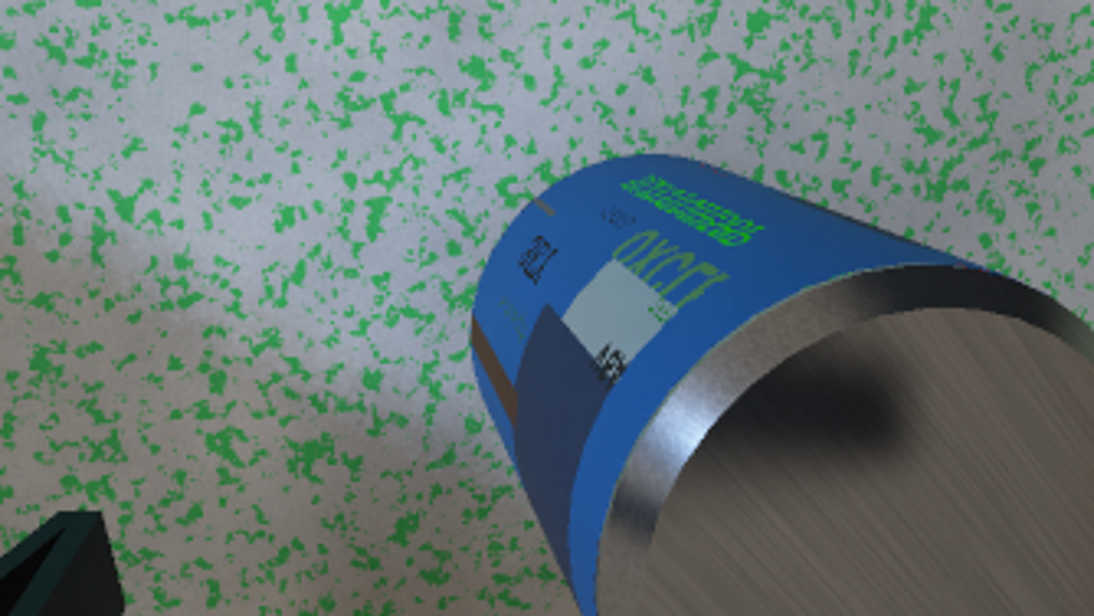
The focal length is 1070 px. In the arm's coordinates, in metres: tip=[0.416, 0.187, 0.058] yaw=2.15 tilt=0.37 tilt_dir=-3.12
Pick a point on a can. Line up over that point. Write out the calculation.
Can: at (810, 480)
Where the gripper would land: (455, 276)
Error right in the picture ≈ 0.025 m
Error up in the picture ≈ 0.002 m
Picture right, in the arm's axes = (cos(yaw), sin(yaw)) = (cos(2.15), sin(2.15)) = (-0.547, 0.837)
Picture up, in the arm's axes = (-sin(yaw), cos(yaw)) = (-0.837, -0.547)
Move = error right * picture right + error up * picture up = 0.025 * (-0.547, 0.837) + 0.002 * (-0.837, -0.547) = (-0.015, 0.020) m
Target = tip + move = (0.416, 0.187) + (-0.015, 0.020) = (0.401, 0.207) m
Length of the move = sqrt((-0.015)^2 + 0.020^2) = 0.025 m
Lined up before the move (within 0.02 m)? 0.025 >= 0.02, so no
